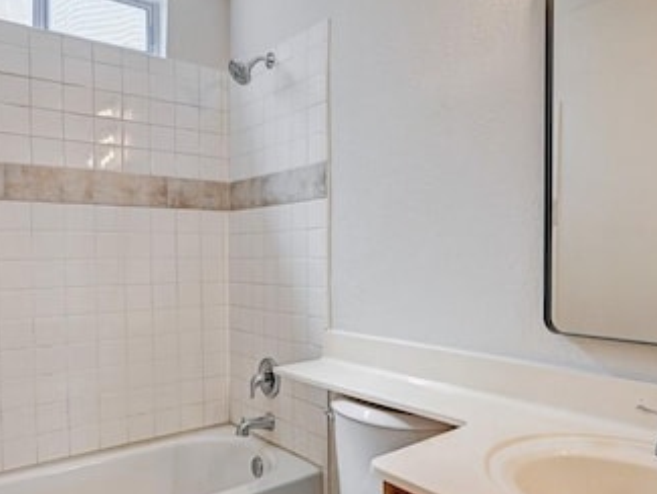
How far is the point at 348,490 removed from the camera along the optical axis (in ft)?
5.32

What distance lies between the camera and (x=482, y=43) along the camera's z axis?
1.56 m

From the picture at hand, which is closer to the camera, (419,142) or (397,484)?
(397,484)

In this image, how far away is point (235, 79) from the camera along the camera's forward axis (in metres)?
2.53

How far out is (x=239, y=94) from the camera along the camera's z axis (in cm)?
265

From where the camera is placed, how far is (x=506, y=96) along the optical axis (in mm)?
1498

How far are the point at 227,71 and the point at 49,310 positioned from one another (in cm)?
138

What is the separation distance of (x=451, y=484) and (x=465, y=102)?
108 cm

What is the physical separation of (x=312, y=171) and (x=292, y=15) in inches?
27.0

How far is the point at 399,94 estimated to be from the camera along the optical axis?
1.82 meters

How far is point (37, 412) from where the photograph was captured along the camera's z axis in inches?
87.1

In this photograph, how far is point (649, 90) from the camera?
1.22 meters

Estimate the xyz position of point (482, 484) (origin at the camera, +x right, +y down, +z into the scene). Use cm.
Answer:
(27, 42, 95)

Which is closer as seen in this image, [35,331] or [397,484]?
[397,484]

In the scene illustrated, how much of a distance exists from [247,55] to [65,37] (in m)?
0.76

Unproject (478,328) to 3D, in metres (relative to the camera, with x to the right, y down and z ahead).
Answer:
(0.43, 0.24, 1.56)

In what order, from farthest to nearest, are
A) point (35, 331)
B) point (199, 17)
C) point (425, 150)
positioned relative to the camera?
1. point (199, 17)
2. point (35, 331)
3. point (425, 150)

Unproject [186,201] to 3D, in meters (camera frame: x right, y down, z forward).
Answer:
(-0.66, -0.21, 2.62)

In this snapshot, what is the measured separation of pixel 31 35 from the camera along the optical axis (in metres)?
2.24

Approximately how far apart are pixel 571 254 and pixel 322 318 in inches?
40.8

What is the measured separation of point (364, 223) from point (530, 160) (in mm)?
674

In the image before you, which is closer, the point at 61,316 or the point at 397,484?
the point at 397,484

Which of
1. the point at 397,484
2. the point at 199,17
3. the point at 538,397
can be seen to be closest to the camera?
the point at 397,484
